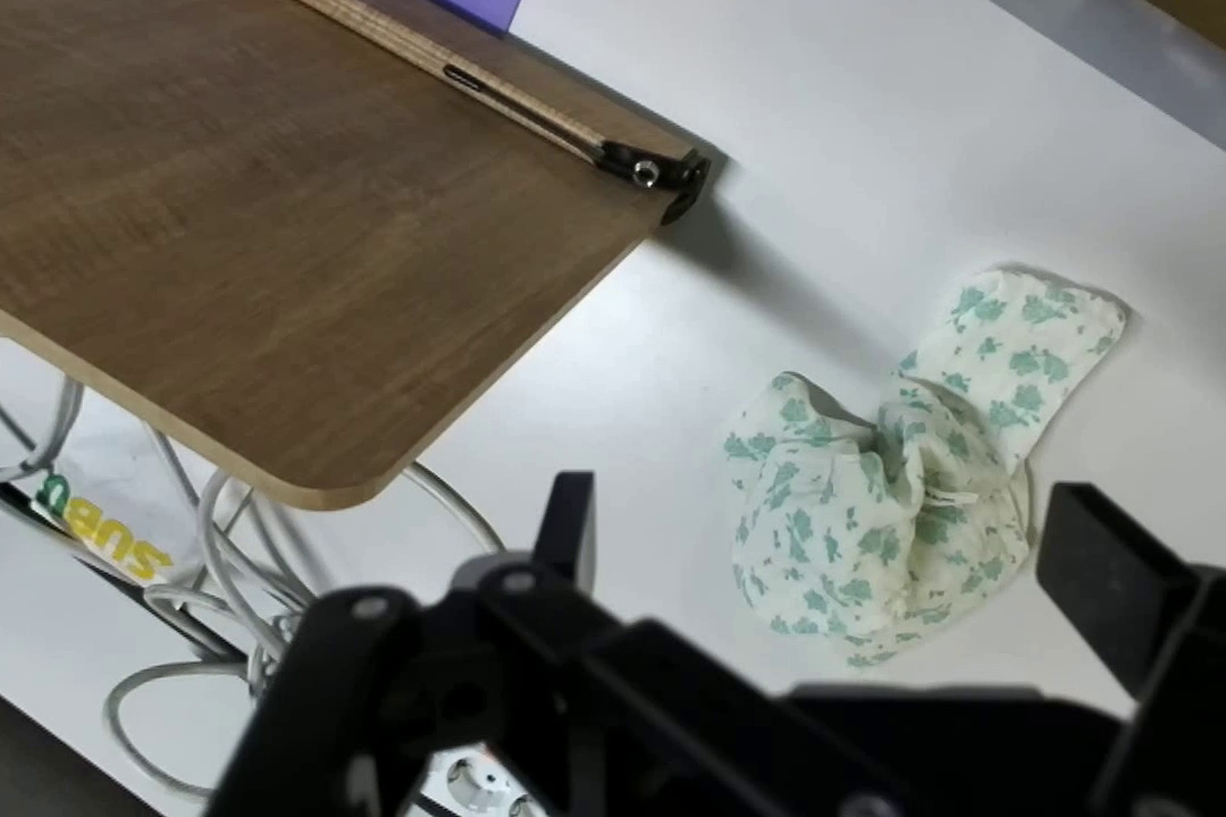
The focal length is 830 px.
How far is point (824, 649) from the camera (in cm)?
47.0
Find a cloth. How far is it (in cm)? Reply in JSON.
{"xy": [882, 508], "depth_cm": 35.0}
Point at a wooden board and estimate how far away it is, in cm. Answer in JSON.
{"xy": [257, 228], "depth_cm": 27.9}
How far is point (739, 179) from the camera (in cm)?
41.7
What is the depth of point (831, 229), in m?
0.414
